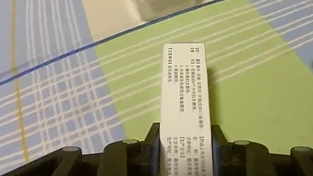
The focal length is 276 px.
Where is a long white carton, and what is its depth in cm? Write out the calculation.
Position in the image: (185, 109)
Edges: (159, 123), (210, 123)
Size in pixels = 210 - 159 = 51 px
Actual size ≈ 2.5 cm
Depth = focal length * actual size / size in pixels = 276 * 2.5 / 51 = 13.5 cm
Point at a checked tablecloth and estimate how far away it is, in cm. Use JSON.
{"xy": [46, 57], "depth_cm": 21.2}
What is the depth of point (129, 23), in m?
0.234
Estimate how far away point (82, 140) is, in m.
0.173
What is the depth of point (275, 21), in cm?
23.9
